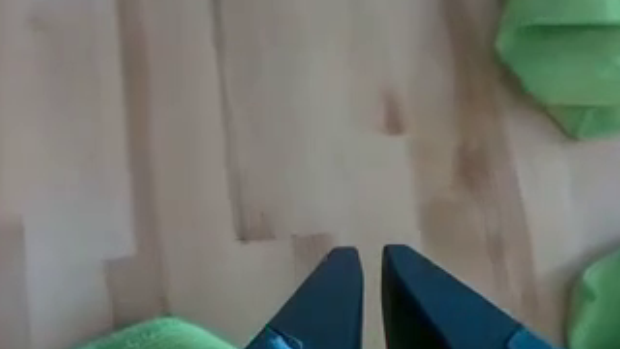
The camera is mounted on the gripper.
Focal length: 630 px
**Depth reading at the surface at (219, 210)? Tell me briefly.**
Depth: 283 mm.

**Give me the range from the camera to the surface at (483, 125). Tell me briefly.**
322 mm or so.

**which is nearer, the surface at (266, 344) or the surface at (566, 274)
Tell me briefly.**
The surface at (266, 344) is closer.

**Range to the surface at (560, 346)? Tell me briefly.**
Approximately 309 mm.

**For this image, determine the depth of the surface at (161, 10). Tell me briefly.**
It's roughly 294 mm from the lens.

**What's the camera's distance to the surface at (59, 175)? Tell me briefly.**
That's 270 mm.

